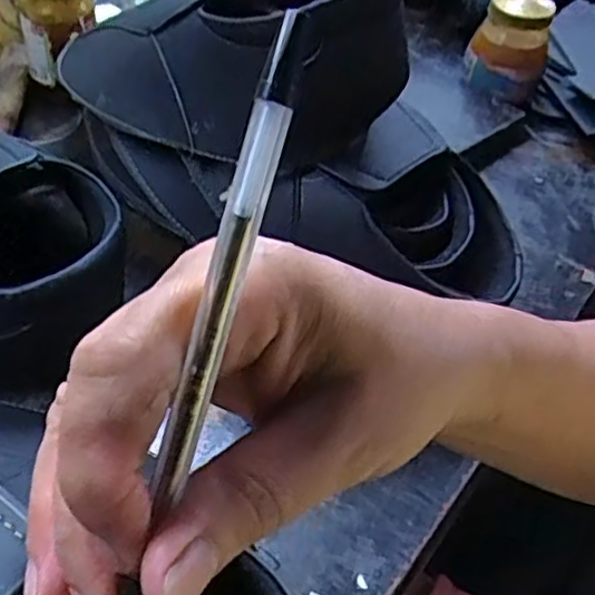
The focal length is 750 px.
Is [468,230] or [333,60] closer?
[333,60]

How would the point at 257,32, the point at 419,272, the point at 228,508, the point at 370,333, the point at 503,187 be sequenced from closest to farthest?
1. the point at 228,508
2. the point at 370,333
3. the point at 257,32
4. the point at 419,272
5. the point at 503,187

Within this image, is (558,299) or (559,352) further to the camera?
(558,299)

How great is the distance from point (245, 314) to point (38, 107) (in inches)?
21.27

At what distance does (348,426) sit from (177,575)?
5.4cm

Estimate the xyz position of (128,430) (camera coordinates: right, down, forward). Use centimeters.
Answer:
(-3.2, 2.6, 14.2)

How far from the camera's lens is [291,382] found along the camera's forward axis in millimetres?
176

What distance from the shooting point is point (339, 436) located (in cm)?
17.6

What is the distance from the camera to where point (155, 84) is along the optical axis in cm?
45.1

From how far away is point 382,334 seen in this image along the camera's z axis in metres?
0.184

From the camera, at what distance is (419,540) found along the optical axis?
405mm

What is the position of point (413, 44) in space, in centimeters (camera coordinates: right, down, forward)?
(12.2, -26.7, 81.3)

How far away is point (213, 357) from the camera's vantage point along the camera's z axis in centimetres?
15.1

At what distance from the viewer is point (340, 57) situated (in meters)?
0.403

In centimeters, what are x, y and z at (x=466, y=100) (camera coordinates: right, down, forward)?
(15.3, -17.9, 70.3)

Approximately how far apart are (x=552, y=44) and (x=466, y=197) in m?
0.347

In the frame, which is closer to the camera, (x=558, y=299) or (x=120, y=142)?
(x=120, y=142)

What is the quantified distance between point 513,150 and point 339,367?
0.549 m

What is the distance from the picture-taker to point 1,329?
40.2 centimetres

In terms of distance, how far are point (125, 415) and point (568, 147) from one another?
24.80 inches

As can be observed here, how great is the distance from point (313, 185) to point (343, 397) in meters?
0.276

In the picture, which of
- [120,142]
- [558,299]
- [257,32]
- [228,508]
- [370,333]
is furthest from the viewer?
[558,299]

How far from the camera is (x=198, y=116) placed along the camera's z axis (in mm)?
434
